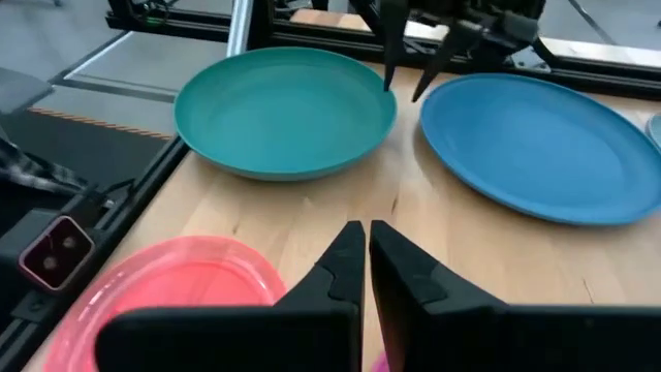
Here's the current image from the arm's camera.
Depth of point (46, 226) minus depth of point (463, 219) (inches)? -3.5 inches
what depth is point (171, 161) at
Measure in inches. 13.7 inches
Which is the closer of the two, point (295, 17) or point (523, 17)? Point (523, 17)
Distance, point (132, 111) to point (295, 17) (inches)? 59.5 inches
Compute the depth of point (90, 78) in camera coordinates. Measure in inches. 79.4 inches
